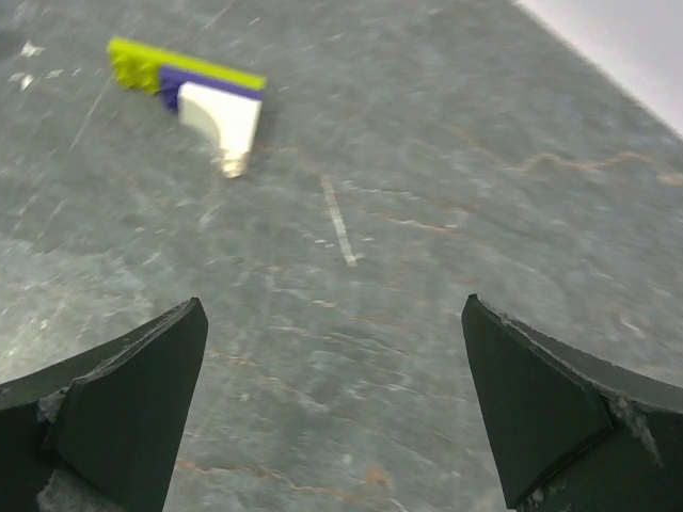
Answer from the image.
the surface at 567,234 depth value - 380mm
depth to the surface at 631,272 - 387mm
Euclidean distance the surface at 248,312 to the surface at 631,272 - 319mm
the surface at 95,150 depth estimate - 290mm
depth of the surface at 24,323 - 250mm
